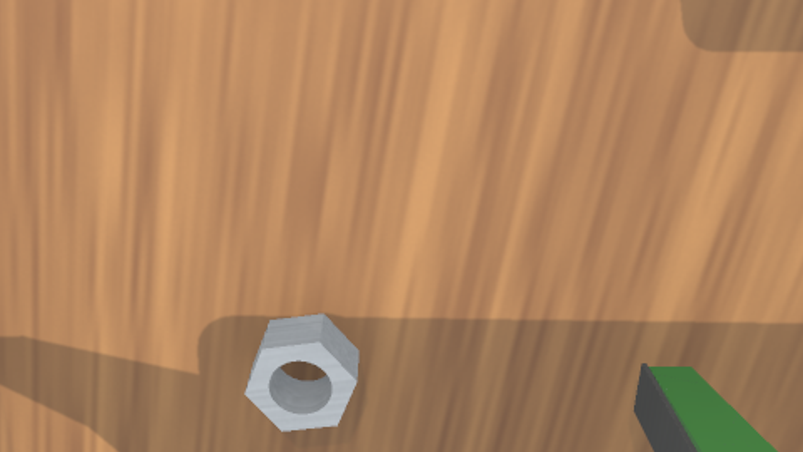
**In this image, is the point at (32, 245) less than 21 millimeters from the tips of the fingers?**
No.

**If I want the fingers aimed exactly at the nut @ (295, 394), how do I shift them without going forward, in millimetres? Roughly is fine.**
Left by 1 millimeter and down by 5 millimeters.

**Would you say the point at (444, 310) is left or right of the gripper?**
Right.

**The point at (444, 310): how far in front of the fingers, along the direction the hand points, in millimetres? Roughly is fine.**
7 millimeters.

